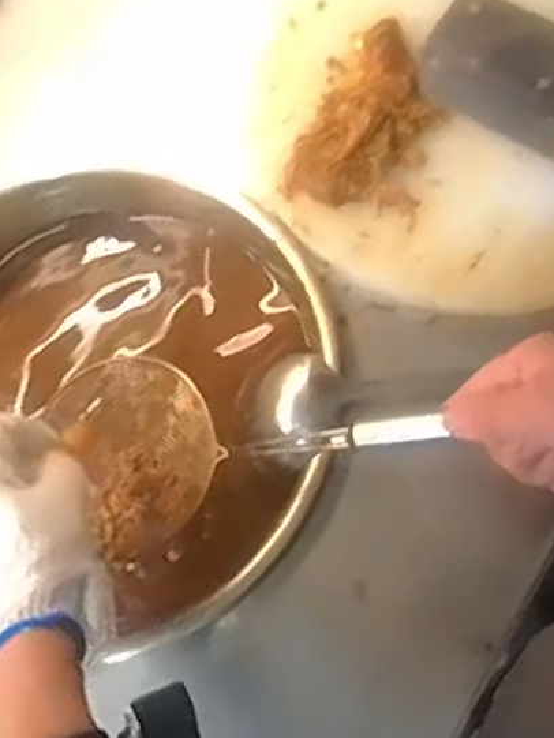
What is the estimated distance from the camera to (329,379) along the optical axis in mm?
627

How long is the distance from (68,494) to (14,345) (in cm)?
27.7

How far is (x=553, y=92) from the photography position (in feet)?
2.102

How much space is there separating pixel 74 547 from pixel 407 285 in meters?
0.285

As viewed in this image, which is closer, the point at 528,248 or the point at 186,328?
the point at 528,248

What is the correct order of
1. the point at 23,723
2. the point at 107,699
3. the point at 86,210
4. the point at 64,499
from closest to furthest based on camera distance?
the point at 23,723 → the point at 64,499 → the point at 107,699 → the point at 86,210

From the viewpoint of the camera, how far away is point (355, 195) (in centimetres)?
64.2

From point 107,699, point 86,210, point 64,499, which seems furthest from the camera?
point 86,210

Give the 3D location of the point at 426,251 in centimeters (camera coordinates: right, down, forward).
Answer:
(10.5, -8.3, 63.5)

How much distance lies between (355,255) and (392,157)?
7.8 centimetres

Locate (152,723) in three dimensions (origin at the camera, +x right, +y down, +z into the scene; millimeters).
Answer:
(-57, 163, 447)

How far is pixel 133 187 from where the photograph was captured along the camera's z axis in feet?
2.328

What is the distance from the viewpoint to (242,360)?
0.714 metres

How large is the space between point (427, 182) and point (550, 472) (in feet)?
0.859

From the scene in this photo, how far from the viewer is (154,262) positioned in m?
0.742

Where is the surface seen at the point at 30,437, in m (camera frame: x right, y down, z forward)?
(-0.138, 0.037, 0.540)

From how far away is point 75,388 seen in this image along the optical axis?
0.661m

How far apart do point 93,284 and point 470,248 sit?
32.3cm

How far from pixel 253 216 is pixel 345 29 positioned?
16.6cm

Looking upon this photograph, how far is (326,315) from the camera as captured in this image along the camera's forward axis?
65.3 cm

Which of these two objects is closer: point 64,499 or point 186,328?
point 64,499

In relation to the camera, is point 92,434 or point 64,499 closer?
point 64,499

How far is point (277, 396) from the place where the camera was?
64.5cm
